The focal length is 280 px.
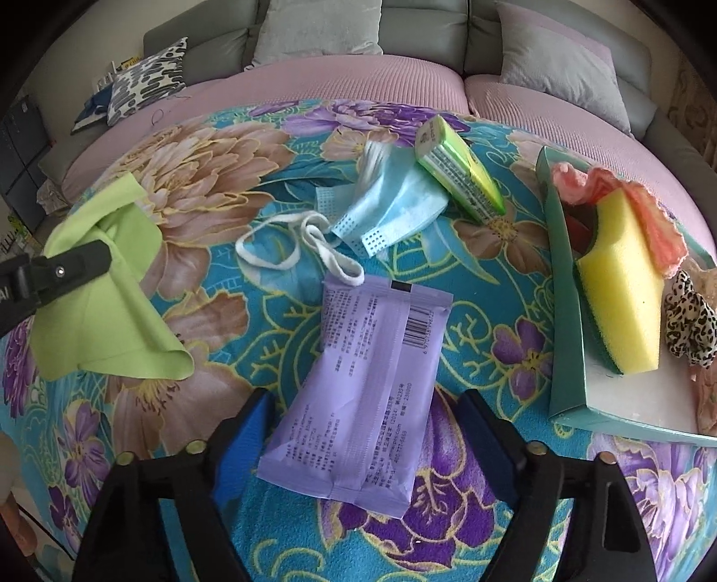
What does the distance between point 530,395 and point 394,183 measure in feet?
0.426

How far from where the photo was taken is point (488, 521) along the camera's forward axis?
0.085m

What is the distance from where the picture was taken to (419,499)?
95 millimetres

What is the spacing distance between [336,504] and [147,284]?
0.182 metres

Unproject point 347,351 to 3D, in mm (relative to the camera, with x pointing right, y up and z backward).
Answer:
(-6, -14, -106)

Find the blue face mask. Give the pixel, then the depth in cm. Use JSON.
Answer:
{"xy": [390, 206], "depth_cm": 13.4}

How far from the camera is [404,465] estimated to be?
93 millimetres

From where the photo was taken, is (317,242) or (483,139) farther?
(483,139)

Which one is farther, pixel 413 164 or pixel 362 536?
pixel 413 164

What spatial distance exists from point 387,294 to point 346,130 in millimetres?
202

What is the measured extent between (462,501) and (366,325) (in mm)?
87

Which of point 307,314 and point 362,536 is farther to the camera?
point 307,314

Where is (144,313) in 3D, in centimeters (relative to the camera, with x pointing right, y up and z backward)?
(-11.0, 0.1, -10.6)

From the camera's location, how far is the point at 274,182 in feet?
0.609

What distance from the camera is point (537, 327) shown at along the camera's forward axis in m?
0.126

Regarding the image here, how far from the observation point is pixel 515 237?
15.6 centimetres

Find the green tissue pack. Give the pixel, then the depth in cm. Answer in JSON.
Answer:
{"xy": [462, 179], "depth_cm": 13.2}

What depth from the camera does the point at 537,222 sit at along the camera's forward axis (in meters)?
0.163

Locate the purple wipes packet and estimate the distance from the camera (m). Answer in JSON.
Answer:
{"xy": [363, 385], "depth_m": 0.103}

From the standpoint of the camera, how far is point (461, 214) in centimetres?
16.6

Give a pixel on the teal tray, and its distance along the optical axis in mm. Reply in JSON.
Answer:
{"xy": [565, 314], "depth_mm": 110}

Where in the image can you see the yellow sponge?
(623, 309)
